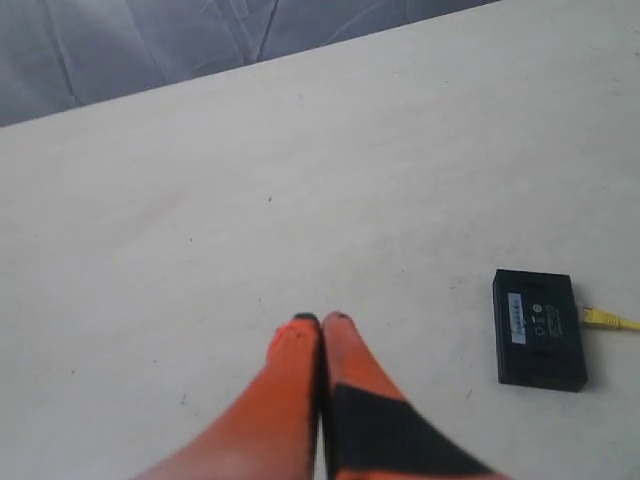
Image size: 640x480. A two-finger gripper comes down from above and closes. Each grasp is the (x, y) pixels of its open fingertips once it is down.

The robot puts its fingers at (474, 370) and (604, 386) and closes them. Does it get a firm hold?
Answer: Yes

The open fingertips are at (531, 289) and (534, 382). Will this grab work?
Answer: No

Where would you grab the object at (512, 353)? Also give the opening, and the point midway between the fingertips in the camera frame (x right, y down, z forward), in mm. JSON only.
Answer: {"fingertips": [[479, 327], [588, 338]], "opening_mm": 76, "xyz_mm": [160, 86, 369]}

